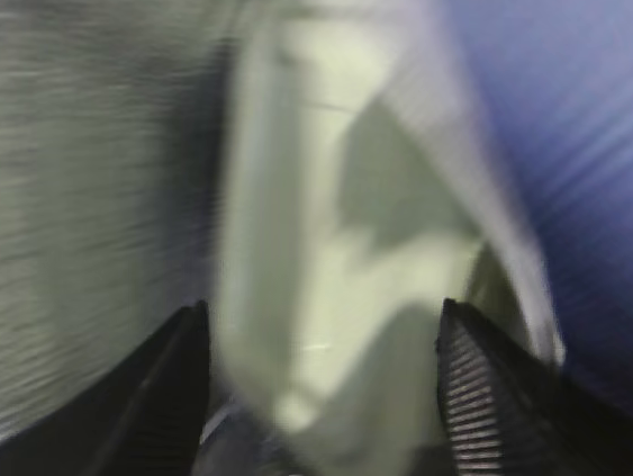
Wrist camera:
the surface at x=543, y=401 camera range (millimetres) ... 80
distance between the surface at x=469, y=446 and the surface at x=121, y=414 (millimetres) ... 62
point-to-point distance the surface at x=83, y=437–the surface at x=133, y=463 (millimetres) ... 8
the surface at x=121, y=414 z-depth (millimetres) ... 77
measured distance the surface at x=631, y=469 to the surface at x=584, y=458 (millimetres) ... 5
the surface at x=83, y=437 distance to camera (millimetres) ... 72
